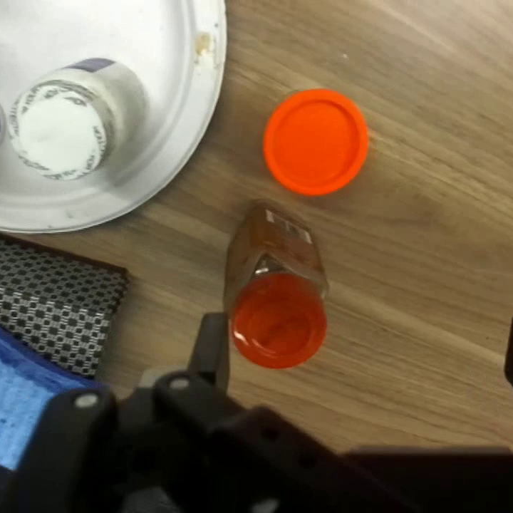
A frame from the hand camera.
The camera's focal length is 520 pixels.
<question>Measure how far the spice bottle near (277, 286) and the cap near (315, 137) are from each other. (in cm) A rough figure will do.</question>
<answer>8 centimetres.</answer>
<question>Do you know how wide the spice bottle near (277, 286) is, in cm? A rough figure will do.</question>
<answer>5 centimetres.</answer>
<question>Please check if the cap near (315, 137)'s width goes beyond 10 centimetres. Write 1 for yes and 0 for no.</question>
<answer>0</answer>
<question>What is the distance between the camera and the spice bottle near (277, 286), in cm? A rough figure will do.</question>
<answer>23 centimetres.</answer>
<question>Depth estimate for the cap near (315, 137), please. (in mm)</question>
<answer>256 millimetres.</answer>
